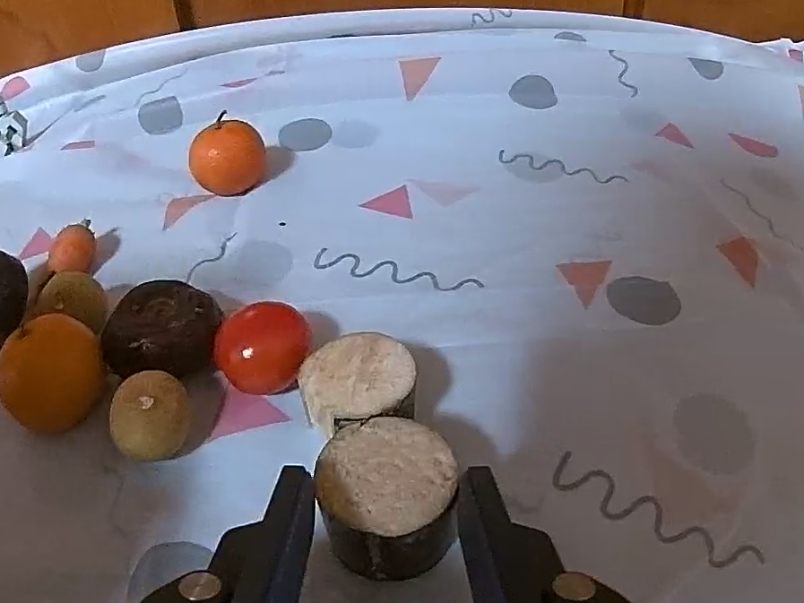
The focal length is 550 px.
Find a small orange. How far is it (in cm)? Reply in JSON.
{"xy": [49, 374], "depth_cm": 15.2}
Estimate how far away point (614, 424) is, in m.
0.161
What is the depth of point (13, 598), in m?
0.121
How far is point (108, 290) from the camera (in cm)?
21.8
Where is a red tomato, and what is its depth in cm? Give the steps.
Pixel: (263, 341)
Opposite edges: (238, 389), (282, 303)
Apparent size = sqrt((282 - 238)^2 + (389 - 303)^2) = 97 px
Real size: about 3.0 cm
Depth = focal length * real size / apparent size = 550 * 3.0 / 97 = 17.0 cm
